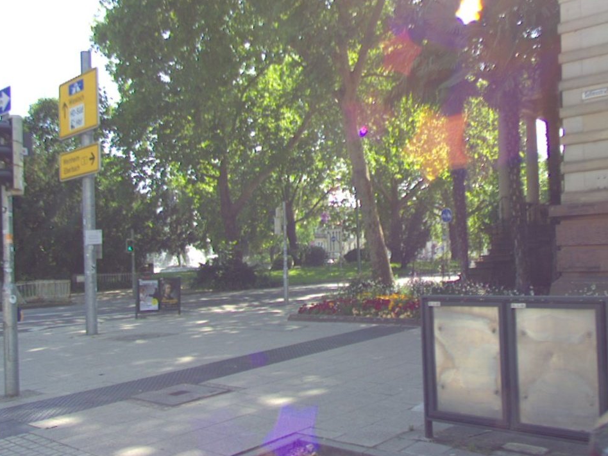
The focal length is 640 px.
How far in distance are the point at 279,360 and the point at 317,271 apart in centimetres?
4226

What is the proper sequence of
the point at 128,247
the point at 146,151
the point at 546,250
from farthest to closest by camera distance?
the point at 146,151, the point at 128,247, the point at 546,250

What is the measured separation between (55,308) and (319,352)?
66.0 ft

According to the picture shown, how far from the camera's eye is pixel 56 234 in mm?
35087

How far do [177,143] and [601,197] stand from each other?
26.8 meters

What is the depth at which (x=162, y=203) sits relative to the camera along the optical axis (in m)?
42.5

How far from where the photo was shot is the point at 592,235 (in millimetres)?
11397

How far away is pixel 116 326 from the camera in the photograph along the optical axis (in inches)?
670

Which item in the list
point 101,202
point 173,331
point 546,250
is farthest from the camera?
point 101,202

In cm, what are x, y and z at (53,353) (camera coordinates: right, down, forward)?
(-440, 214, 1102)

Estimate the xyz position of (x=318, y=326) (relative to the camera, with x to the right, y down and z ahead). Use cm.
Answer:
(29, 200, 1329)

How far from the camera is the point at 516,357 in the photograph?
15.0ft

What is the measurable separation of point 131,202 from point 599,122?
2810 cm

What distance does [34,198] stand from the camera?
3556 cm

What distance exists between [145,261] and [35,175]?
7942 millimetres

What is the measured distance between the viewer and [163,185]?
119 ft

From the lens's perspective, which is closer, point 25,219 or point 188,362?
point 188,362

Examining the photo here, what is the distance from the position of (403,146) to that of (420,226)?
20.7 metres

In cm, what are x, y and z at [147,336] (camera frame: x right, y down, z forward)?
(-326, 220, 1312)

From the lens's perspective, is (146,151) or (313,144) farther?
(313,144)

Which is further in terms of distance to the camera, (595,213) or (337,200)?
(337,200)

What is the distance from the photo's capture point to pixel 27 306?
29559 mm

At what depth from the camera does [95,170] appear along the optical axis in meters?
12.9
